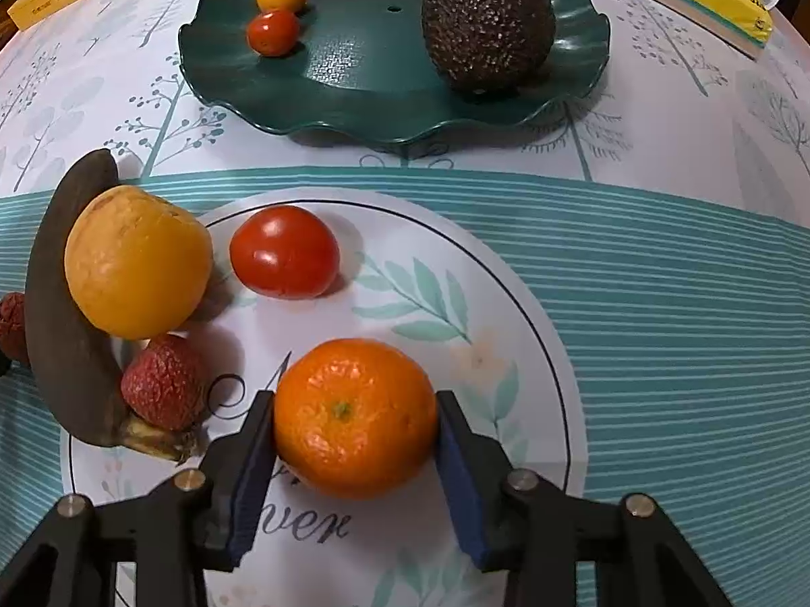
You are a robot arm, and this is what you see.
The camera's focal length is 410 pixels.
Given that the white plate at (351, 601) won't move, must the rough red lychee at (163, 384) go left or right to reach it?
Right.
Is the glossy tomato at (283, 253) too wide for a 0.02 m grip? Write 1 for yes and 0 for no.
1
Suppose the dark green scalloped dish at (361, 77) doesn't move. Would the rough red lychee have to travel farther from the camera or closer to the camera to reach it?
Farther.
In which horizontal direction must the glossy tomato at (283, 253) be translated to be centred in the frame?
Right.
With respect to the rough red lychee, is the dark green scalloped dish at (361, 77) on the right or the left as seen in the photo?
Right.
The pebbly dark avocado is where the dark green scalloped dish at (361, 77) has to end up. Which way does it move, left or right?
Right.
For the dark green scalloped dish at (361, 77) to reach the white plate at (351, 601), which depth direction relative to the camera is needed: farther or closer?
Closer.
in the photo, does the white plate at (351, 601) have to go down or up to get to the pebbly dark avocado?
Up.
